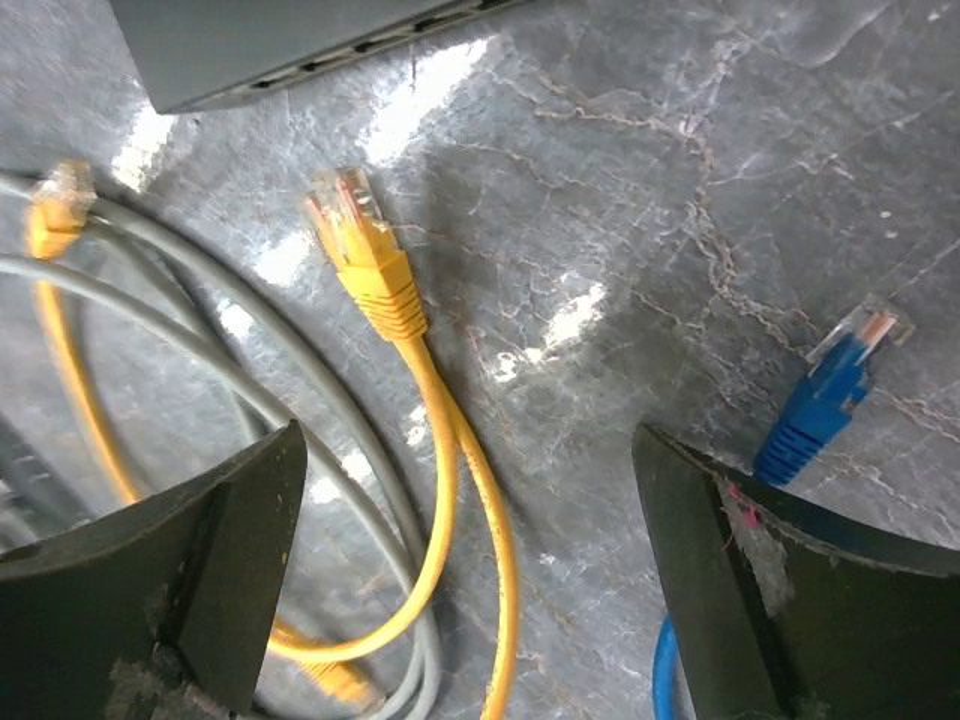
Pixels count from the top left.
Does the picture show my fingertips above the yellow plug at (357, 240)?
no
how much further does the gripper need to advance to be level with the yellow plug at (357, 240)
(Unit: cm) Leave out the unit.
3.7
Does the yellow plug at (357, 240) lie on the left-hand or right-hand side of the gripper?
left
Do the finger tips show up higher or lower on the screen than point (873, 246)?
lower
